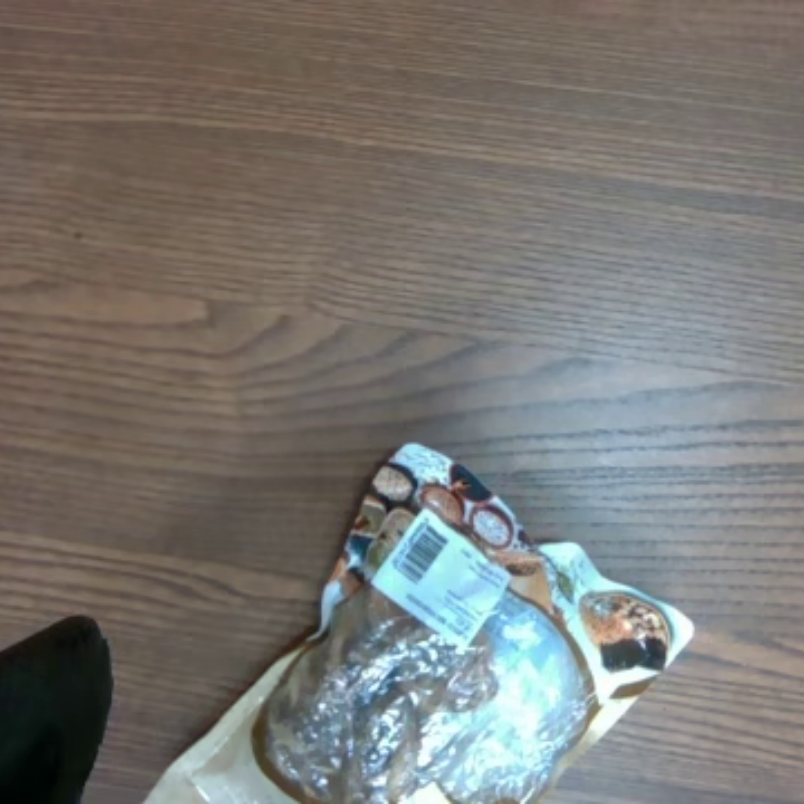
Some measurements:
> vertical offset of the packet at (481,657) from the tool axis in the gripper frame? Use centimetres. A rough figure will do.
16 cm down
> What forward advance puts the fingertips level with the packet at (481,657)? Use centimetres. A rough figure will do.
16 cm
